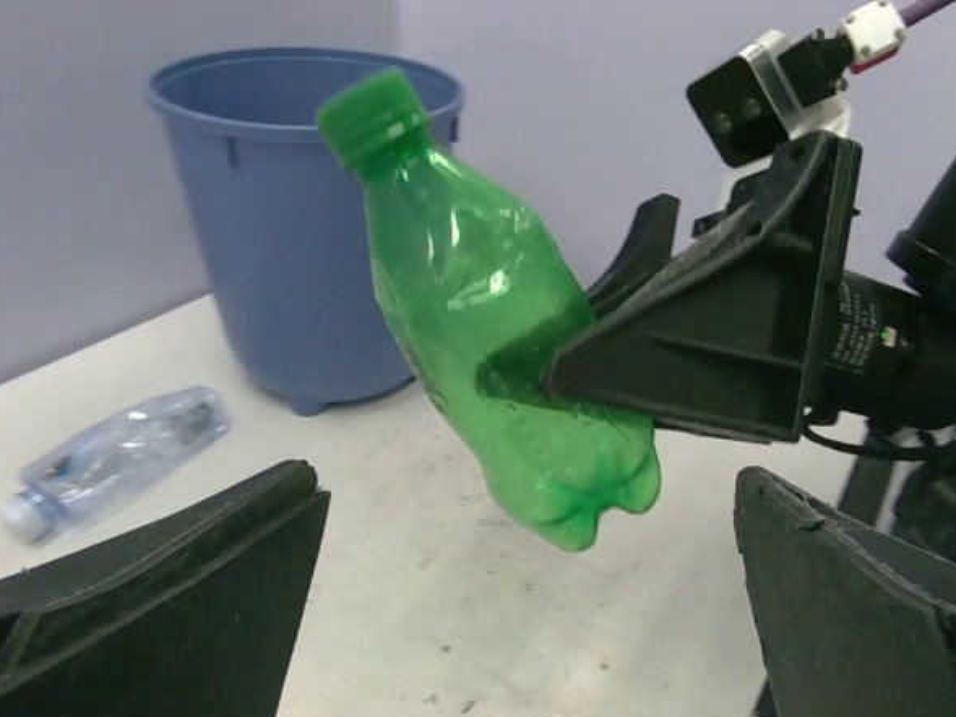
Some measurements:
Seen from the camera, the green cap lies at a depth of 7.3 inches.
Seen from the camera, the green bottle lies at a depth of 7.8 inches.
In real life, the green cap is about 1.1 inches long.
